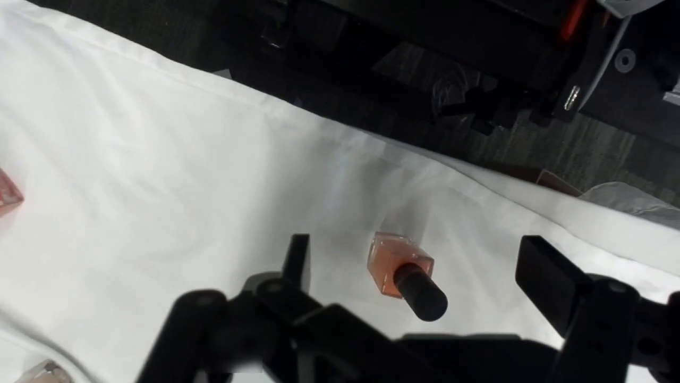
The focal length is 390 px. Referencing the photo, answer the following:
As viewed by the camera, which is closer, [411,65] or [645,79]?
[645,79]

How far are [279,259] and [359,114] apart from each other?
89.6cm

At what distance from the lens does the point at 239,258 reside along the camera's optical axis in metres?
0.251

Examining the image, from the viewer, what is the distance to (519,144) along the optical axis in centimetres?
109.9

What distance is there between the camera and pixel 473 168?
0.257 m

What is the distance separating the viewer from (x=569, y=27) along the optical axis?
0.959ft

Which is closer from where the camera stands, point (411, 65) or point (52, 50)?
point (52, 50)

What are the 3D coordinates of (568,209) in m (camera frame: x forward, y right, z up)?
(0.270, 0.157, -0.010)

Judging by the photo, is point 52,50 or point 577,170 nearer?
point 52,50

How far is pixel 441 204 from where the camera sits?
258 millimetres

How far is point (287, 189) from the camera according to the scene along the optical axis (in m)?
0.246

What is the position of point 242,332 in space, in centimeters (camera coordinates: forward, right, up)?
(11.1, -2.8, -3.9)

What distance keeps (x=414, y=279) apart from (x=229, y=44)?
103.8 cm

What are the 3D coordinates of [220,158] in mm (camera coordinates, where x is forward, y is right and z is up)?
(239, -74, 22)

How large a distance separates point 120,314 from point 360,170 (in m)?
0.178

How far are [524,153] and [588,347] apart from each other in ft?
3.726

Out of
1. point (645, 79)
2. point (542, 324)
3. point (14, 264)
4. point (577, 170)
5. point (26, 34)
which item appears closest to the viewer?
point (26, 34)

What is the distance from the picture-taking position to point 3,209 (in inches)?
9.00

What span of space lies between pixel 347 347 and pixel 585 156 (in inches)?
49.80

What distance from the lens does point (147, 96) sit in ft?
0.749

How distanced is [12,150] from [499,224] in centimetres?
30.3

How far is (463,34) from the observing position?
309 mm

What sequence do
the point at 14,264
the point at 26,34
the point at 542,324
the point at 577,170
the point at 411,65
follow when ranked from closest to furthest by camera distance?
the point at 26,34 < the point at 14,264 < the point at 542,324 < the point at 411,65 < the point at 577,170
